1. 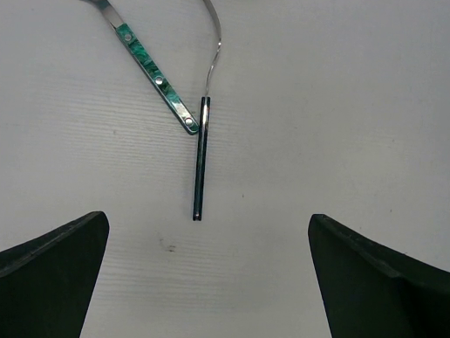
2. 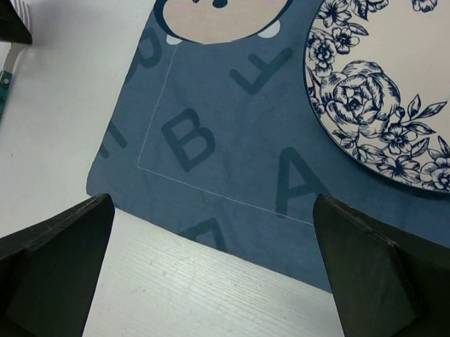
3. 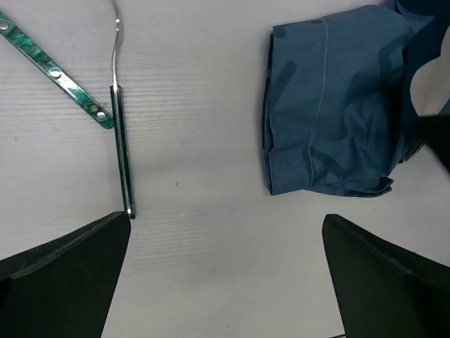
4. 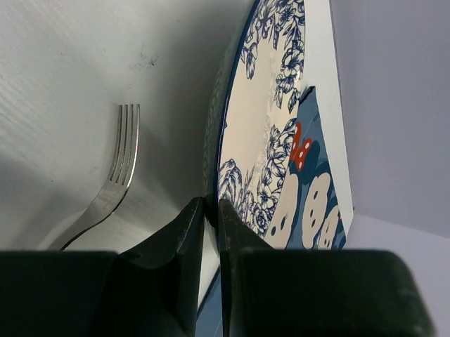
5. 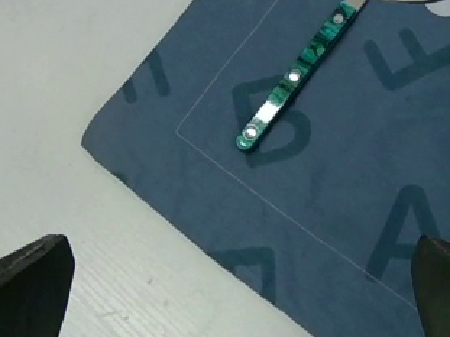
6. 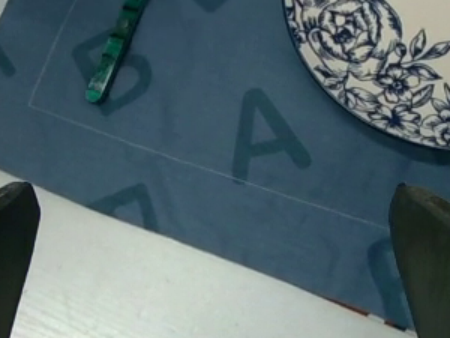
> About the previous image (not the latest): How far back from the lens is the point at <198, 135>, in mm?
I'd estimate 370mm.
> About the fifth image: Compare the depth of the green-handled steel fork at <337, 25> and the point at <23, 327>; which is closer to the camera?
The point at <23, 327> is closer to the camera.
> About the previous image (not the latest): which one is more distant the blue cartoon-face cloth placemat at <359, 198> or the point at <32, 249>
The blue cartoon-face cloth placemat at <359, 198> is the farther one.
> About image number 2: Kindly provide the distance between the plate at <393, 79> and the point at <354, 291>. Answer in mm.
About 226mm, straight-line.
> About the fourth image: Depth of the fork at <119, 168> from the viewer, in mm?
That's 160mm.
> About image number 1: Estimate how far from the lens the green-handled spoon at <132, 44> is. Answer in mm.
Its depth is about 305mm.
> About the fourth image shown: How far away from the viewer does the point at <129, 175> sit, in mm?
Depth: 166mm.
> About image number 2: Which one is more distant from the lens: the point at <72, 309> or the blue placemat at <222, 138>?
It's the blue placemat at <222, 138>.
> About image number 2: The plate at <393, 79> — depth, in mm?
Its depth is about 278mm.
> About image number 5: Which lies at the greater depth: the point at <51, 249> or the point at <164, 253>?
The point at <164, 253> sits farther back.
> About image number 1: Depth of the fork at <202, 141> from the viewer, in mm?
Roughly 318mm from the viewpoint.
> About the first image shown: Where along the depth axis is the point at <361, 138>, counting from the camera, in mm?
I'd estimate 353mm.
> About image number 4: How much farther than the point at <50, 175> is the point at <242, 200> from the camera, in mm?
Around 83mm deeper.
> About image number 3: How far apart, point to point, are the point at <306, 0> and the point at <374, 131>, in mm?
Looks like 149mm.
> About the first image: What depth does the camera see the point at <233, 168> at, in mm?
330mm or so.
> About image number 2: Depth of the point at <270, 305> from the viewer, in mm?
The depth is 291mm.
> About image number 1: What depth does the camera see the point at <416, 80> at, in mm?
I'd say 364mm.
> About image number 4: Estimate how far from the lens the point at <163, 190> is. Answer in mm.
Roughly 193mm from the viewpoint.
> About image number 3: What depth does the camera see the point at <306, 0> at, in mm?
Roughly 325mm.
